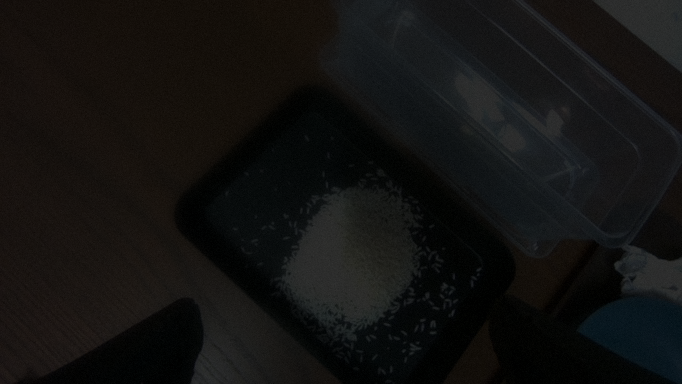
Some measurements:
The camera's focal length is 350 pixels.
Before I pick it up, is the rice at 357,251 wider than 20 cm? no
